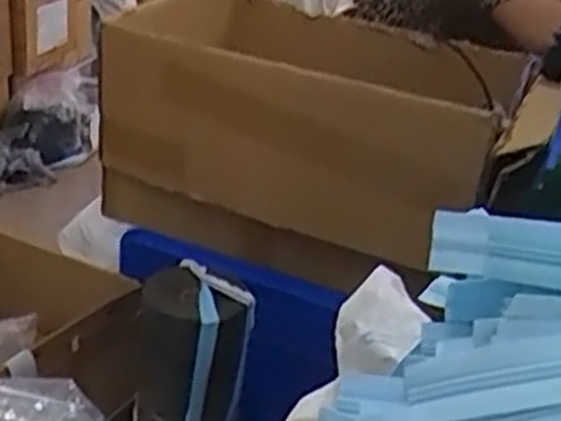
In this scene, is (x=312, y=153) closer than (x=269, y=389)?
Yes

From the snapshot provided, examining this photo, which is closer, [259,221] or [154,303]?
[154,303]

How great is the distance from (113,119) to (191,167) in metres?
0.135

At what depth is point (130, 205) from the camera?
1191 millimetres

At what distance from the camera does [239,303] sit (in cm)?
102.5

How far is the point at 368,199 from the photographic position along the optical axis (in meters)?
0.996

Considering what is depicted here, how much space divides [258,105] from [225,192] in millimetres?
121

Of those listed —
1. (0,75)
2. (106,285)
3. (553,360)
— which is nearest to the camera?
(553,360)

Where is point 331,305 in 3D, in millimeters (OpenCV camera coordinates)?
(65, 121, 1074)

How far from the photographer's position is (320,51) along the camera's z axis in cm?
131.2

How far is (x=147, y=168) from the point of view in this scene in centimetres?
109.1

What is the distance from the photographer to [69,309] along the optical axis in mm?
1191

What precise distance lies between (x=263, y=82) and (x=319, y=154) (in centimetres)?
10.9

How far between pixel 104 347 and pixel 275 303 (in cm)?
23.3

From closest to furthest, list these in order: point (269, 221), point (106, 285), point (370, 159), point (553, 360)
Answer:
1. point (553, 360)
2. point (370, 159)
3. point (269, 221)
4. point (106, 285)

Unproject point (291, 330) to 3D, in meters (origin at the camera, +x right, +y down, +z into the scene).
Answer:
(0.015, 0.161, 1.123)

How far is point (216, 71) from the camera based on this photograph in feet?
3.396

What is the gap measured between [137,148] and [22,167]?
3.650ft

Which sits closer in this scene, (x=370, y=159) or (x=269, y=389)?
(x=370, y=159)

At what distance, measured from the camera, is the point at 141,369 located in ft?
3.443

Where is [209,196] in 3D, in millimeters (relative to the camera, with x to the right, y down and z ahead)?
(-91, -18, 1083)

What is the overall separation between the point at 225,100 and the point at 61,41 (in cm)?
141.3

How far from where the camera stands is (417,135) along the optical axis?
0.925 metres
